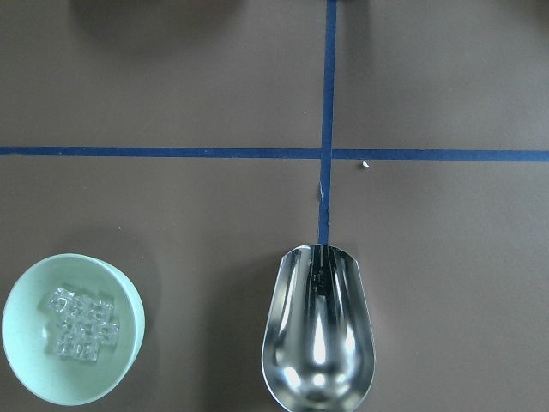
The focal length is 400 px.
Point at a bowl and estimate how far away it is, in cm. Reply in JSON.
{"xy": [77, 382], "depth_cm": 38.4}
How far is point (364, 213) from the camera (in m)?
0.38
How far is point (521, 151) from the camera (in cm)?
36.7
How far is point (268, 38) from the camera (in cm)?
40.7
